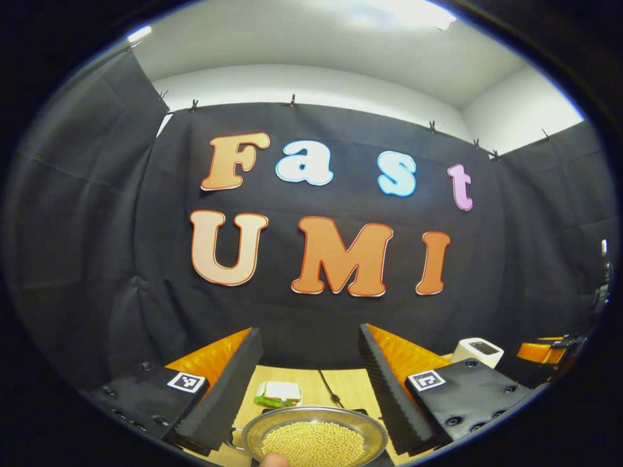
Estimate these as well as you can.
Question: Depth estimate for the desk at pixel (344,386), please.
a. 21.2 inches
b. 46.1 inches
c. 100.3 inches
d. 218.2 inches
Answer: a

Question: What's farther from the viewpoint: point (267,372) or point (464,277)?
a. point (464,277)
b. point (267,372)
Answer: a

Question: Distance from the desk at pixel (344,386) to point (476,216)?
a. 162.6 inches
b. 40.7 inches
c. 20.4 inches
d. 81.3 inches
Answer: b

Question: For point (382,109) and point (222,224), whose distance to the camera is larger?
a. point (222,224)
b. point (382,109)
Answer: b

Question: What depth does the camera see point (266,203) at?
a. 29.2 inches
b. 8.9 inches
c. 5.0 inches
d. 16.2 inches
Answer: a

Question: How distant is point (266,203) from point (222,224)?
a. 4.4 inches
b. 7.4 inches
Answer: b

